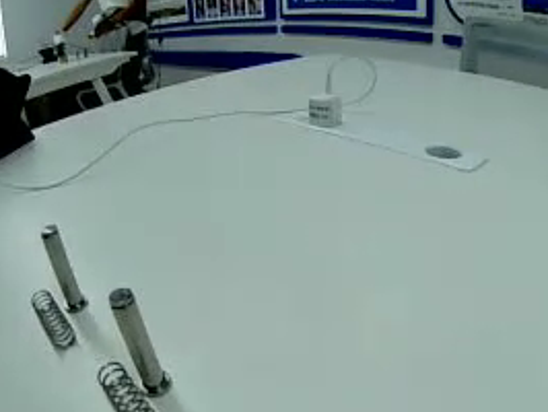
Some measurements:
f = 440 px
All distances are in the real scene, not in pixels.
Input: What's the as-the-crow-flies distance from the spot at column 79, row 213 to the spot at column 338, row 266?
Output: I get 10 inches.
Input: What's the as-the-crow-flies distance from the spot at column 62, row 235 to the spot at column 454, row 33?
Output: I get 86 inches.
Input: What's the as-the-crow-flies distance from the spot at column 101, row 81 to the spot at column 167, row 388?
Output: I get 96 inches.
